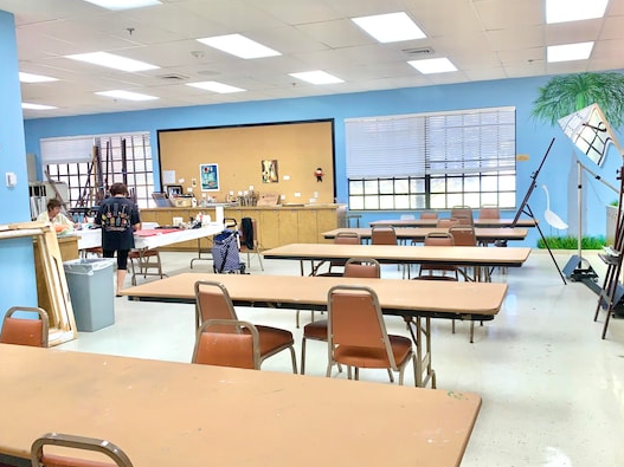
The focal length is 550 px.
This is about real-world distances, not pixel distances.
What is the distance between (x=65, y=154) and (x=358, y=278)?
457 inches

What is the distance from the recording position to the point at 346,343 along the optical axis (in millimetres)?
3143

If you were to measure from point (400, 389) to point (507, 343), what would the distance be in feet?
10.5

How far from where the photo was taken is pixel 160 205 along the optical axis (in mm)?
11753

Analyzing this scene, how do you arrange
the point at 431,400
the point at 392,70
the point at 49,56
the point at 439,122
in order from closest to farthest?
the point at 431,400 < the point at 49,56 < the point at 392,70 < the point at 439,122

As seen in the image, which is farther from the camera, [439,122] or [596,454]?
[439,122]

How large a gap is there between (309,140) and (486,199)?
377 centimetres

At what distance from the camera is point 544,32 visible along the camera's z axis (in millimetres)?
6582

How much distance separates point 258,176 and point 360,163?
2.28m

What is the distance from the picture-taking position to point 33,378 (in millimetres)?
2127

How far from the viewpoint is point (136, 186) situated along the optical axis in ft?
43.8

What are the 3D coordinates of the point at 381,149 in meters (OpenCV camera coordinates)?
(1.40, -1.68, 10.98)

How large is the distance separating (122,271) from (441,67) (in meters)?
5.67

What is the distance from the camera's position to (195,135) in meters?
12.3

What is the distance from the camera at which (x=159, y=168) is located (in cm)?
1279

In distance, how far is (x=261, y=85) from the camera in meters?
9.80

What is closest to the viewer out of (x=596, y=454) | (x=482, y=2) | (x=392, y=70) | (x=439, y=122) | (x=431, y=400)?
(x=431, y=400)

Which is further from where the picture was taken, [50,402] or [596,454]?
[596,454]

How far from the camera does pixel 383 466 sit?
1.37 meters

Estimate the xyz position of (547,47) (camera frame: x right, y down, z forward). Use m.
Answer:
(3.22, -2.54, 7.44)

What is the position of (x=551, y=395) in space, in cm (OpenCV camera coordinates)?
(158, 107, 358)

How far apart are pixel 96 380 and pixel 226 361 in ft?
1.72
